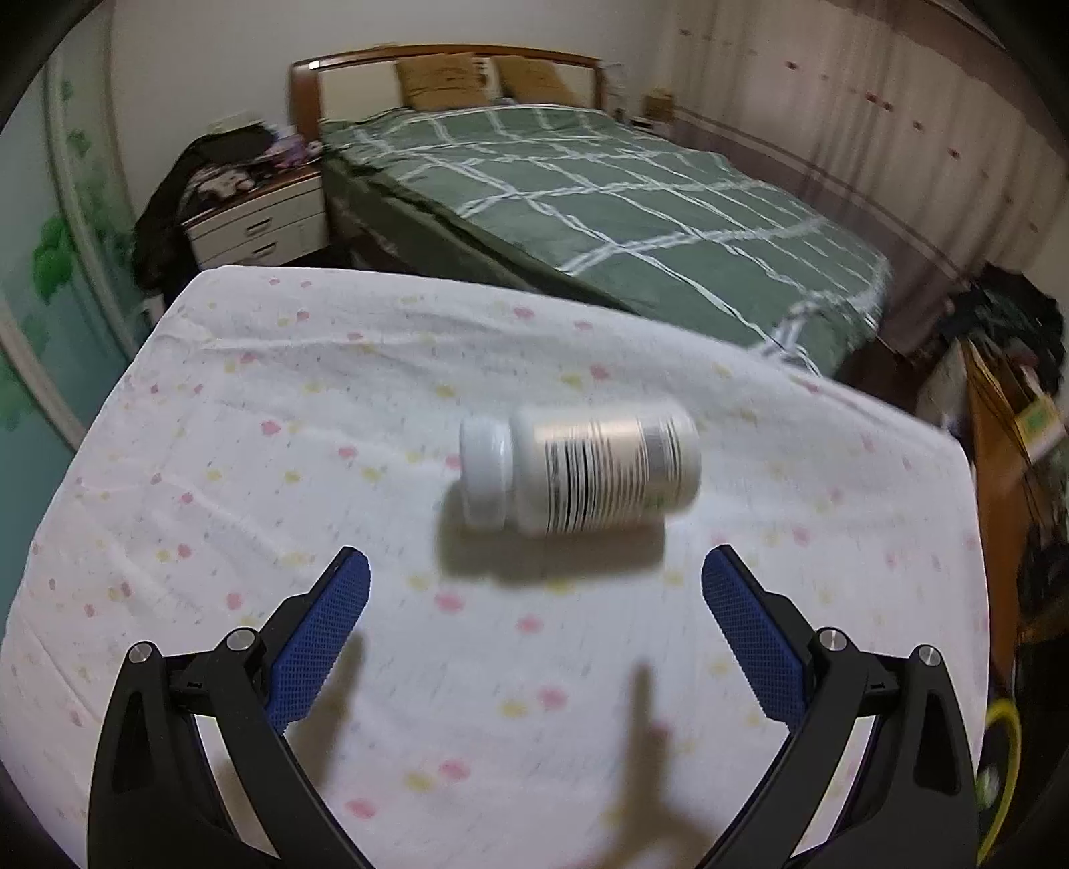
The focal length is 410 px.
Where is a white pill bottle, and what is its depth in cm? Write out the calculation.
Position in the image: (579, 470)
Edge pixels: (576, 404), (583, 531)
Span in the image = sqrt((583 - 576)^2 + (531 - 404)^2) = 127 px
Actual span: about 4.5 cm
Depth = focal length * actual span / span in the image = 410 * 4.5 / 127 = 14.5 cm
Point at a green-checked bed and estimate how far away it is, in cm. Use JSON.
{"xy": [601, 195], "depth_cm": 92.5}
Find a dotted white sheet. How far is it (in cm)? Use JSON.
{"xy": [267, 467], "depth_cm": 16.3}
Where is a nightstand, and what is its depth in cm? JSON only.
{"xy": [260, 220], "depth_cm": 120.4}
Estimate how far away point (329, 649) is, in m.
0.08
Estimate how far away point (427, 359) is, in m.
0.20
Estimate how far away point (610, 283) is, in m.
0.62
